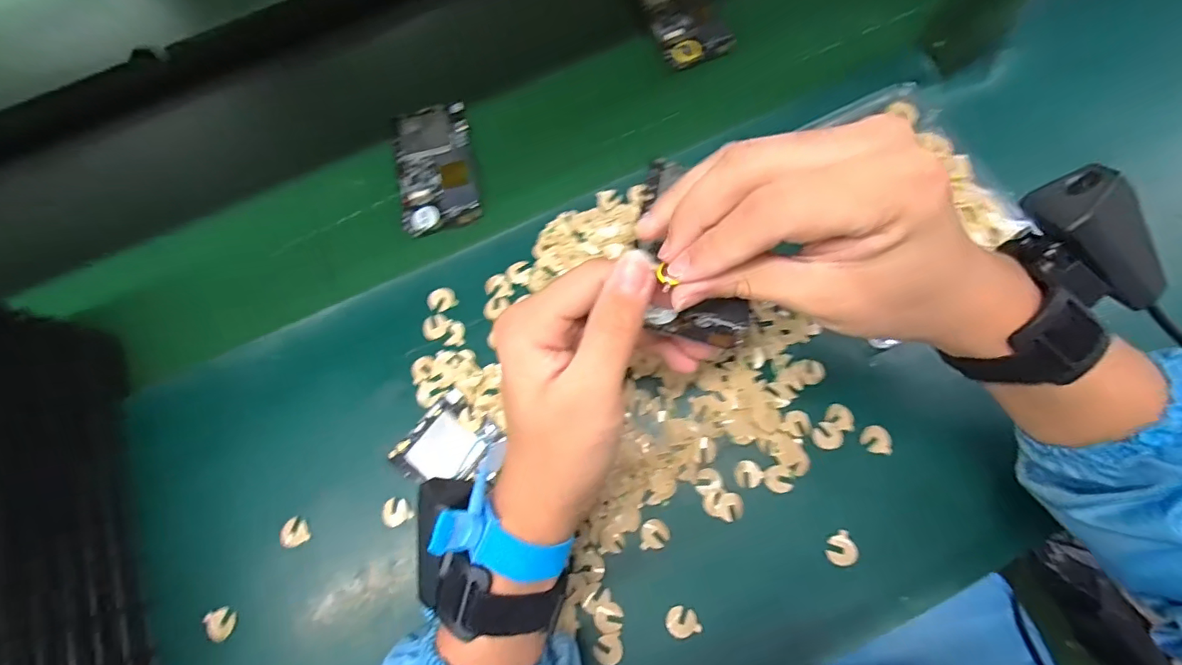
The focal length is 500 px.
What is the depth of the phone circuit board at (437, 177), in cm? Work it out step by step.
Edge pixels: (427, 107), (443, 227)
Actual size: about 10.4 cm
Size in pixels = sqrt((443 - 427)^2 + (227 - 107)^2) = 121 px
Distance = focal length * actual size / size in pixels = 500 * 10.4 / 121 = 43.0 cm
